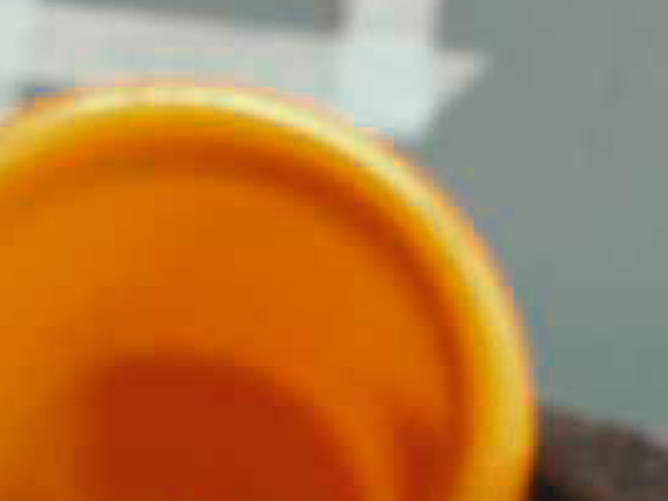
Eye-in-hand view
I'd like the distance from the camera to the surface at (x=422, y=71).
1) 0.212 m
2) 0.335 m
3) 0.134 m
1
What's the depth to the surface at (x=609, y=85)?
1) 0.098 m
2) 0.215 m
2
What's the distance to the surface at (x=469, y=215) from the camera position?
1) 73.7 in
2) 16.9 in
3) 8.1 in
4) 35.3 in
3
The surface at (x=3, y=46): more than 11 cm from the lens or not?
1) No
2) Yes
2
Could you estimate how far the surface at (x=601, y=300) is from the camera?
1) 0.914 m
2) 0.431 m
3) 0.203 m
3
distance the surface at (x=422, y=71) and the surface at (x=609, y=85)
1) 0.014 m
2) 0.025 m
2
